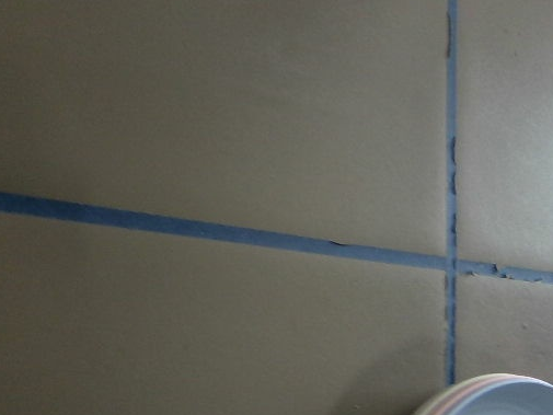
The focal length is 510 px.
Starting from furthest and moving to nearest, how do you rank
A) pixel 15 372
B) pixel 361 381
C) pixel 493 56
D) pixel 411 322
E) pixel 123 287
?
pixel 493 56 > pixel 411 322 > pixel 361 381 > pixel 123 287 > pixel 15 372

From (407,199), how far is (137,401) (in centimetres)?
22.7

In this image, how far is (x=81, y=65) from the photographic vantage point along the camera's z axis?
11.08 inches

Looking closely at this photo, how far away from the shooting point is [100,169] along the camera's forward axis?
27.9cm

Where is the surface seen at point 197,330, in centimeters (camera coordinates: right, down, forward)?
(-4.5, 7.1, 29.0)

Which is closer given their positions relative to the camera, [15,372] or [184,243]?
[15,372]

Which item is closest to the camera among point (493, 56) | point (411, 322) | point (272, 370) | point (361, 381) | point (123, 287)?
point (123, 287)

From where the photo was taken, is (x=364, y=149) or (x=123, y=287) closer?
(x=123, y=287)

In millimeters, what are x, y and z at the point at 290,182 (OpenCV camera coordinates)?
(9, -16, 330)

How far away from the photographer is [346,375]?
32.9 centimetres

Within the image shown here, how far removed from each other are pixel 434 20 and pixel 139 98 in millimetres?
245

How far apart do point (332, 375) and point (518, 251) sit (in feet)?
0.652

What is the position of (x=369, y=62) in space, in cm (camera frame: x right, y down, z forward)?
(6.7, -10.4, 37.2)

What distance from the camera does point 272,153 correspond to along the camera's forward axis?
12.87 inches

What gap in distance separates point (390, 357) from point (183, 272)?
6.20 inches

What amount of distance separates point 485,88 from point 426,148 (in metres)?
0.087

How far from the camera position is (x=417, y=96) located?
38.8cm

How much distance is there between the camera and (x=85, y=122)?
27.9cm

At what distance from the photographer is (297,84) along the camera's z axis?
0.342 meters

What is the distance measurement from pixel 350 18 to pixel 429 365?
254mm

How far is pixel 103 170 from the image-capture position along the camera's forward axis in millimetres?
279

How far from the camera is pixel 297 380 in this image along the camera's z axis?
0.314 metres

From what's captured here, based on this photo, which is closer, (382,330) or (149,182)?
(149,182)
